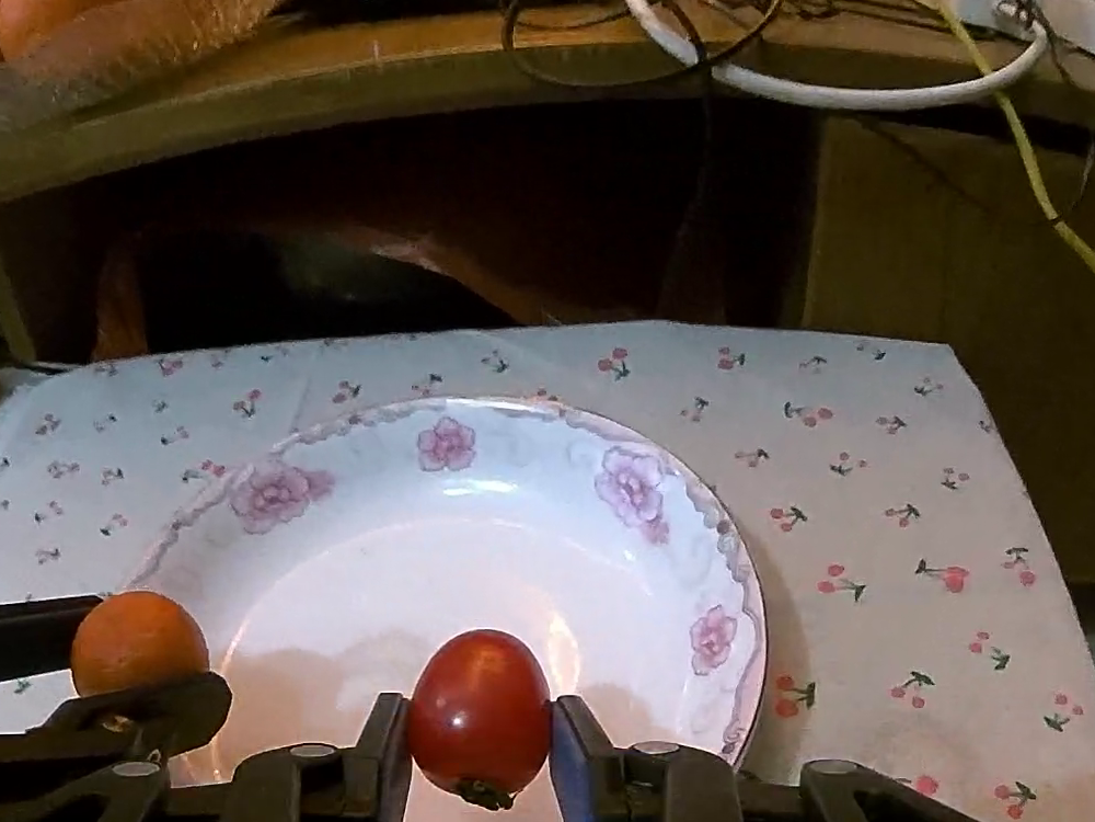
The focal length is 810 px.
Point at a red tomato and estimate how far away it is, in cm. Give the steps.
Pixel: (479, 707)
Edges: (447, 789), (521, 642)
Apparent size = sqrt((521 - 447)^2 + (789 - 642)^2) = 165 px
Real size: about 2.9 cm
Depth = focal length * real size / apparent size = 810 * 2.9 / 165 = 14.2 cm
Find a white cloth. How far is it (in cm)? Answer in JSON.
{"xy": [929, 653], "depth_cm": 20.5}
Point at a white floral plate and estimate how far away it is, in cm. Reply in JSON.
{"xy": [394, 529], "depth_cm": 25.9}
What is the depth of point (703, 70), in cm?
24.1
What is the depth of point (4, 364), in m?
0.400
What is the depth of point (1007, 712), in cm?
18.6
